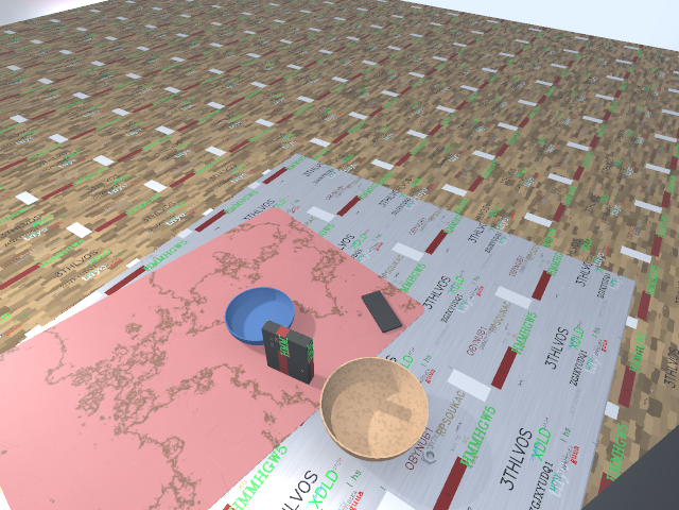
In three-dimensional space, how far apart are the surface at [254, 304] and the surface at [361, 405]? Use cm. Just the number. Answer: 20.7
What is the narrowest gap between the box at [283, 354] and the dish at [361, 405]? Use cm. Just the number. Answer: 2.7
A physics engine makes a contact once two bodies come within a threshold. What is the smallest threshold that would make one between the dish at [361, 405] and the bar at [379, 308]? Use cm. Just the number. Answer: 7.0
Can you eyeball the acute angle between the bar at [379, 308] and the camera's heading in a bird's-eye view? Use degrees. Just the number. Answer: 24
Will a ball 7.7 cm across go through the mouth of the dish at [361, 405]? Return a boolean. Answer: true
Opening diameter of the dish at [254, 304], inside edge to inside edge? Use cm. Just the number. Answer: 8.7
